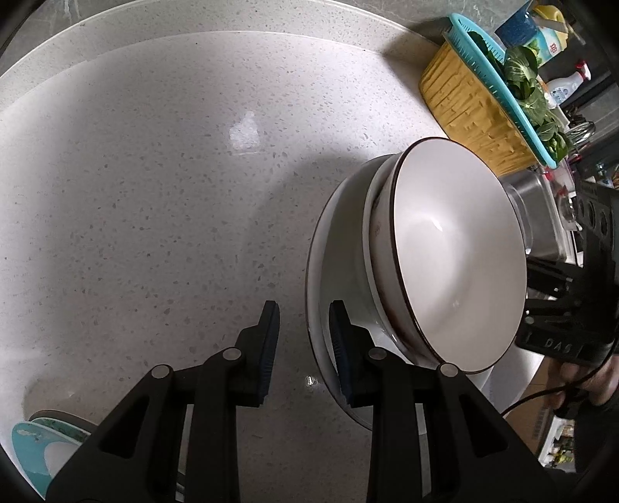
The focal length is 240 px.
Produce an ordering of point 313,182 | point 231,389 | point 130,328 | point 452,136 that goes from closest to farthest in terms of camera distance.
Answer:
point 231,389, point 130,328, point 313,182, point 452,136

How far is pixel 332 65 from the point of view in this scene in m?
0.249

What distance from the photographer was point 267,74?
0.699 feet

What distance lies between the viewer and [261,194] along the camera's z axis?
183mm

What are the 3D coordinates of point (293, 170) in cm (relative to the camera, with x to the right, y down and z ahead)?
(-0.8, -6.6, 19.6)

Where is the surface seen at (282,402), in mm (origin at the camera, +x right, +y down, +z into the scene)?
(-14, 111, 145)

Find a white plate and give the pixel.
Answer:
(332, 247)

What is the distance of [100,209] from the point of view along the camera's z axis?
5.34 inches

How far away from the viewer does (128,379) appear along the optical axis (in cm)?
11.7

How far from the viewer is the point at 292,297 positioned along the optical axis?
0.553 feet

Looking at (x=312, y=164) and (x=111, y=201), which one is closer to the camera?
(x=111, y=201)

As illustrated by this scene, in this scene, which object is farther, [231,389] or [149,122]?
[149,122]

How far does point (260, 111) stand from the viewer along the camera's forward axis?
0.200m

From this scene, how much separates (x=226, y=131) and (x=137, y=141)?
0.083 m

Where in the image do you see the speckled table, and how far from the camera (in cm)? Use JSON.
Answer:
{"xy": [154, 193], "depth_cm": 15.5}

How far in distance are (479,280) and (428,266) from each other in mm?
53

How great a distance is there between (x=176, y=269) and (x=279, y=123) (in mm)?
157

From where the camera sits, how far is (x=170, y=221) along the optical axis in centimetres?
15.6

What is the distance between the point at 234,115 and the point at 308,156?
81mm
